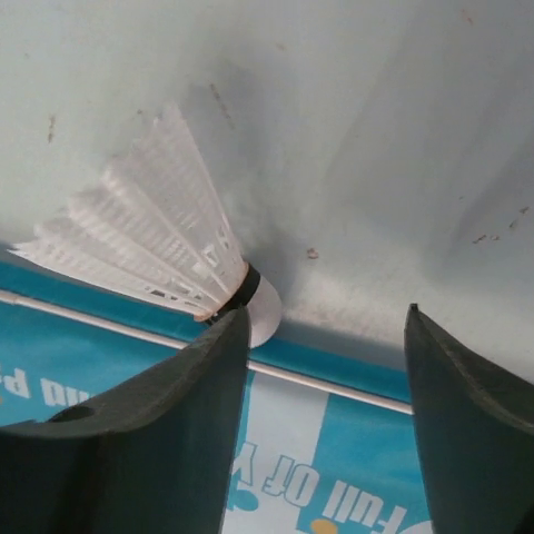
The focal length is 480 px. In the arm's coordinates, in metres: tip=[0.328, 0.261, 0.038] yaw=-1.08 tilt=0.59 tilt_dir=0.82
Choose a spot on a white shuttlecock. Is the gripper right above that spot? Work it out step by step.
White shuttlecock: at (138, 239)
Spot straight below the gripper: (341, 292)
Error right in the picture ≈ -0.053 m
Error up in the picture ≈ 0.027 m
Picture right, in the arm's axes = (cos(yaw), sin(yaw)) = (cos(-1.08), sin(-1.08)) = (0.471, -0.882)
Picture up, in the arm's axes = (-sin(yaw), cos(yaw)) = (0.882, 0.471)
Move = error right · picture right + error up · picture up = -0.053 · (0.471, -0.882) + 0.027 · (0.882, 0.471) = (-0.001, 0.059) m
Target = tip + move = (0.328, 0.261) + (-0.001, 0.059) = (0.327, 0.320) m
Length of the move = √((-0.001)² + 0.059²) = 0.059 m
Lined up (within 0.02 m)? 0.059 ≥ 0.02, so no
